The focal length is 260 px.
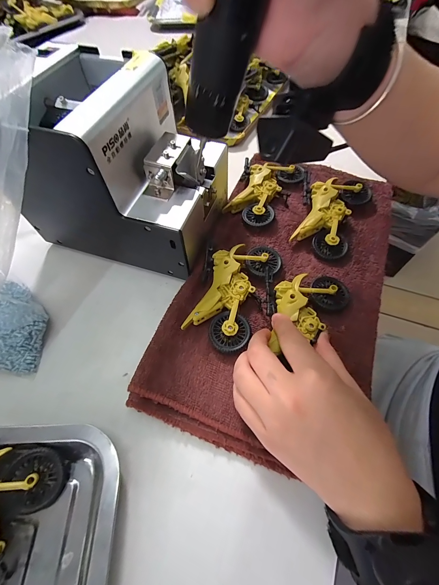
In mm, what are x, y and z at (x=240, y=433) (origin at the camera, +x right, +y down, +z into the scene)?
(16, 108, 200)

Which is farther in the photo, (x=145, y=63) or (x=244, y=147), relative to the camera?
(x=244, y=147)

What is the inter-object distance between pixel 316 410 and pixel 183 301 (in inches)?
5.82

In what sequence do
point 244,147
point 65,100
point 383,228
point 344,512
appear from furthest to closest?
1. point 244,147
2. point 383,228
3. point 65,100
4. point 344,512

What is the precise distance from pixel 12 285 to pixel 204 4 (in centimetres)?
28.2

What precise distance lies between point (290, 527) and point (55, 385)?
0.689ft

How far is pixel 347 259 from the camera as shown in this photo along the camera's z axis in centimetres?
28.3

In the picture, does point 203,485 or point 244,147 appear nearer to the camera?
point 203,485

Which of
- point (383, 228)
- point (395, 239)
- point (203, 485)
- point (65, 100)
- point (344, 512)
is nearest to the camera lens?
point (344, 512)

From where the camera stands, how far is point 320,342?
0.728 ft

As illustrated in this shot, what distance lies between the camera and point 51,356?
24.2 cm

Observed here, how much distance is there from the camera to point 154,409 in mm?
207

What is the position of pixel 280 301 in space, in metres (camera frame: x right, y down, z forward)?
(0.057, 0.008, 0.244)

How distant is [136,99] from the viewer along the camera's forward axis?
0.21 m

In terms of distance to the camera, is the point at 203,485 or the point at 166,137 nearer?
the point at 203,485

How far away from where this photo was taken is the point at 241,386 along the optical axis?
18.7 cm

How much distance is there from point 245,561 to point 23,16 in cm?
98.2

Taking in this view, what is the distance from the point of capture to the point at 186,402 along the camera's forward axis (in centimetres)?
21.2

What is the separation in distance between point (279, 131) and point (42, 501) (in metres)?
0.31

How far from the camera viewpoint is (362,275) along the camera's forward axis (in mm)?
271

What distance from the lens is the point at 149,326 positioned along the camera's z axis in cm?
25.6

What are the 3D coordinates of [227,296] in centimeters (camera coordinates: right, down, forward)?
(0.8, 0.4, 24.9)

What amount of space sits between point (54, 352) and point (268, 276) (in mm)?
214
